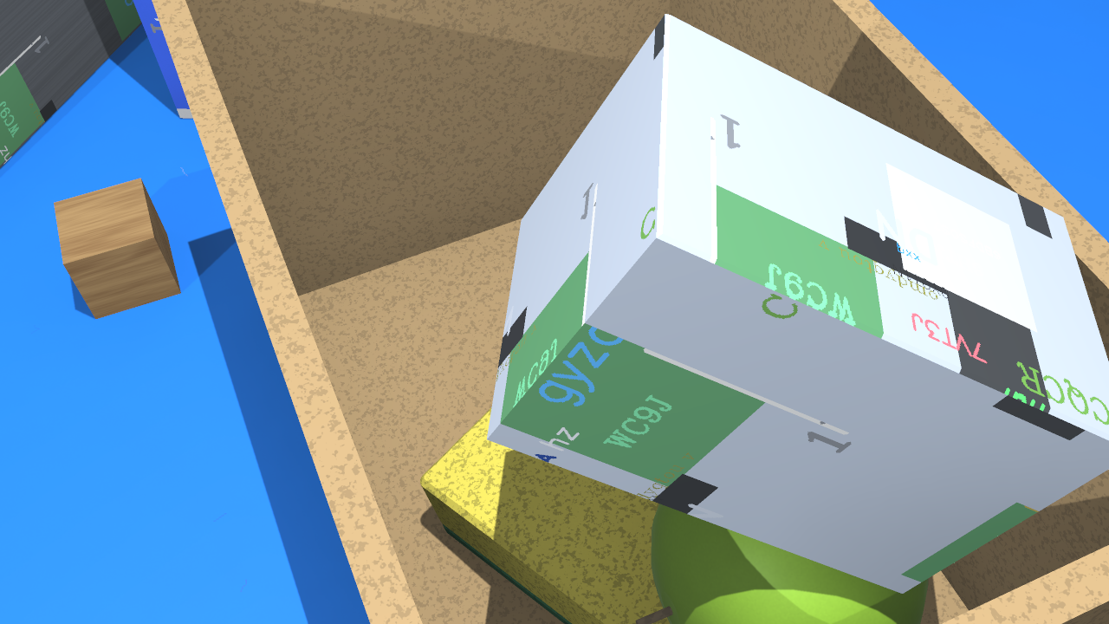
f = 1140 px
does the camera sit more than 100 cm from the block near 116,248
True or false? false
Estimate the distance between the camera and the box near 797,322. Tell me briefly. The box near 797,322 sits about 21.1 cm away.
Judging by depth only, is point 878,88 nearer to the viewer than point 683,86? True or false? false
Tell me how far into the scene point 1021,36 sits, measured from the camera. Tell me briefly. Its depth is about 59.0 cm.
